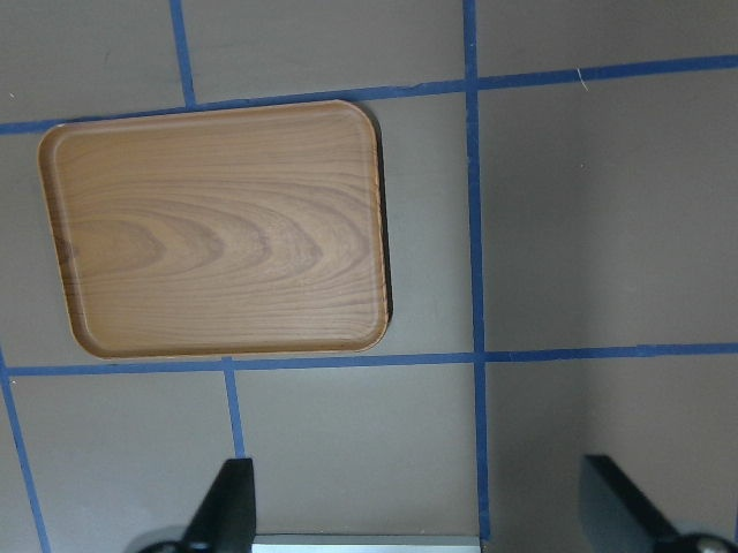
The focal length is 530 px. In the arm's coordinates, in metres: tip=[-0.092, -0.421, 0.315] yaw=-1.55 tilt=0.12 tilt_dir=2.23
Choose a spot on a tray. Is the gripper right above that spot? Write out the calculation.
Tray: at (219, 233)
Going straight down, the gripper lands at: (424, 275)
Offset right in the picture ≈ -0.184 m
Offset up in the picture ≈ 0.041 m
Picture right, in the arm's axes = (cos(yaw), sin(yaw)) = (cos(-1.55), sin(-1.55)) = (0.021, -1.000)
Picture up, in the arm's axes = (-sin(yaw), cos(yaw)) = (1.000, 0.021)
Move = offset right × picture right + offset up × picture up = -0.184 × (0.021, -1.000) + 0.041 × (1.000, 0.021) = (0.037, 0.185) m
Target = tip + move = (-0.092, -0.421) + (0.037, 0.185) = (-0.055, -0.236) m
Length of the move = √(0.037² + 0.185²) = 0.189 m
Lined up (within 0.02 m)? 0.189 ≥ 0.02, so no
